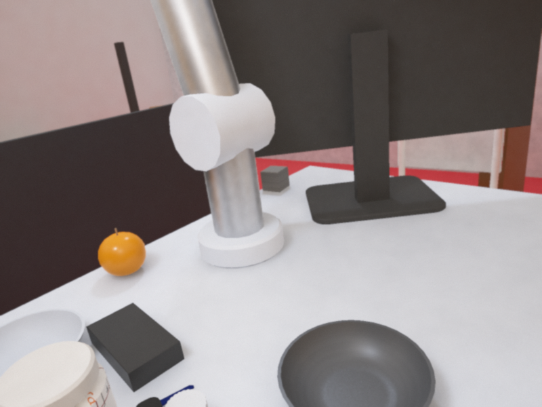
The z-distance from the camera to the cube located at (275, 178) is 0.82 m.
The z-distance from the camera to the box located at (135, 345) is 0.40 m.
The Euclidean distance from the monitor located at (383, 83) to the surface at (43, 143) measures 0.69 m.
Going straight from the box located at (135, 345) to the surface at (454, 129) covers 0.59 m.
In this image, the depth of the surface at (43, 143) is roughly 0.86 m.
